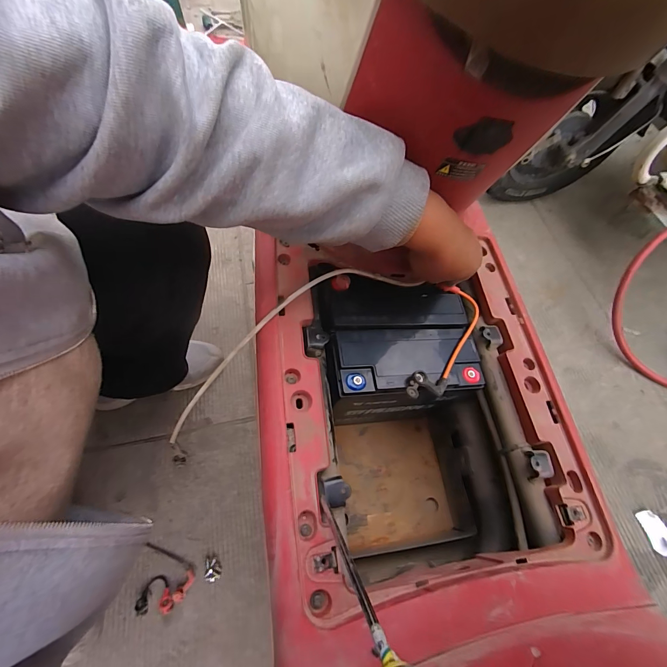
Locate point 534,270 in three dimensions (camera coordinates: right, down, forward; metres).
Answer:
(0.470, -0.148, 0.799)

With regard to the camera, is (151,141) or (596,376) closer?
(151,141)

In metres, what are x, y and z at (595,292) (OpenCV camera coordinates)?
(0.607, -0.095, 0.790)

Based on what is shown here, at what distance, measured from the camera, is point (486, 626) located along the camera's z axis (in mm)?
241

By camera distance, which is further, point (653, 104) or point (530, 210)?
point (530, 210)

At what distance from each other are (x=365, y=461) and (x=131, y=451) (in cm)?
41.8

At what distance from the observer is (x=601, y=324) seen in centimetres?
74.2

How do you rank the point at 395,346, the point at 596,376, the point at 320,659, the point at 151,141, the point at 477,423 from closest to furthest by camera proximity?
the point at 151,141, the point at 320,659, the point at 395,346, the point at 477,423, the point at 596,376

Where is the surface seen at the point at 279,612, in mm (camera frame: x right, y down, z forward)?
(-39, 202, 247)

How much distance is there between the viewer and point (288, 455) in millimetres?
299

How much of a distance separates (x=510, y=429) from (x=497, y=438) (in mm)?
18

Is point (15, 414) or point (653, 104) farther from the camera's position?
point (653, 104)

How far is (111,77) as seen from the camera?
0.162 m

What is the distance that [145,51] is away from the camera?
167 millimetres

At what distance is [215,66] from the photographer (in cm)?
19.3

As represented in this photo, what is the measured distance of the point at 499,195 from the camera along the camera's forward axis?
859mm

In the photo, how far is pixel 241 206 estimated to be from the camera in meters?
0.236

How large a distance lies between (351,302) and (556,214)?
32.21 inches

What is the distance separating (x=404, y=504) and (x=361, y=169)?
0.426m

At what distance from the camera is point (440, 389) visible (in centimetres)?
36.0

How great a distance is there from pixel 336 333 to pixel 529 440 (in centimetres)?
23.9

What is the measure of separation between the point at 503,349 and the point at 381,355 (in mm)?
156

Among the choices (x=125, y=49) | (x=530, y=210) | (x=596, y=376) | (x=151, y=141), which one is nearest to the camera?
(x=125, y=49)
